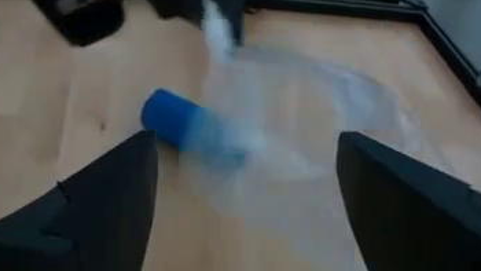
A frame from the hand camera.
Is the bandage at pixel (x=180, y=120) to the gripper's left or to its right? Left.
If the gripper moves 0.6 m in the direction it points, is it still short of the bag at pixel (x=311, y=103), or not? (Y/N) N.
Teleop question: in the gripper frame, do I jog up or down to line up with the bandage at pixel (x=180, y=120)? Down.
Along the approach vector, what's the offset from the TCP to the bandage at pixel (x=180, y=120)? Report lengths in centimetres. 28.2 cm.
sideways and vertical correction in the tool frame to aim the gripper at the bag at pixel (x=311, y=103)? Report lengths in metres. Right 0.113 m, down 0.164 m.
